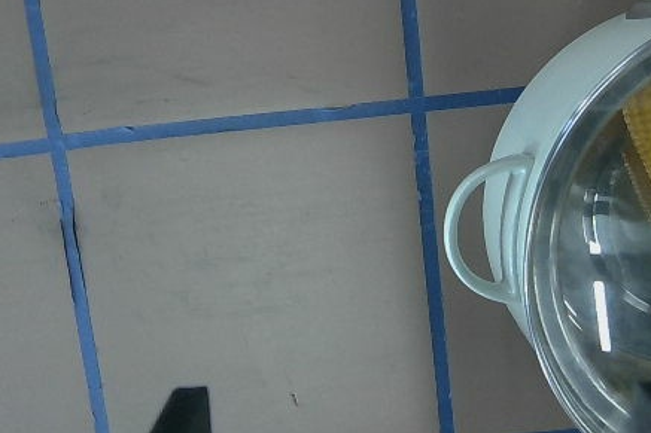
| the pot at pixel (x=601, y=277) horizontal offset from tool tip | 13.1 centimetres right |
| distance from camera to the pot | 41.5 centimetres |
